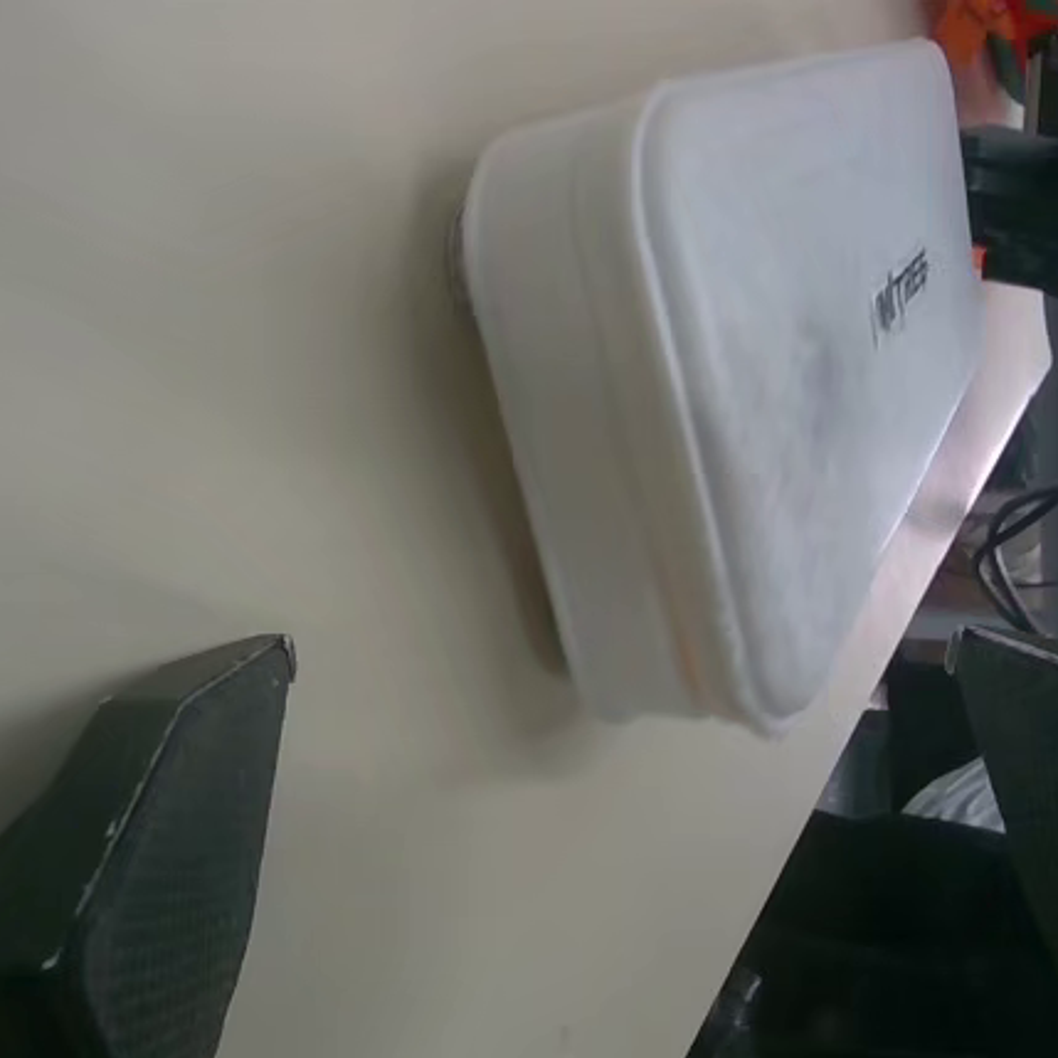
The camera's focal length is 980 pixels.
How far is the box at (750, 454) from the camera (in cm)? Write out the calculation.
Actual size ≈ 7.6 cm
Opposite edges: (689, 79), (793, 714)
Size in the image = sqrt((793 - 689)^2 + (714 - 79)^2) = 643 px
Distance from the camera = focal length * actual size / size in the image = 980 * 7.6 / 643 = 11.6 cm
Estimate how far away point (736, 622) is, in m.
0.118
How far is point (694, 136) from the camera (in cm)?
10.5
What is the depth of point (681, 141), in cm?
10.3
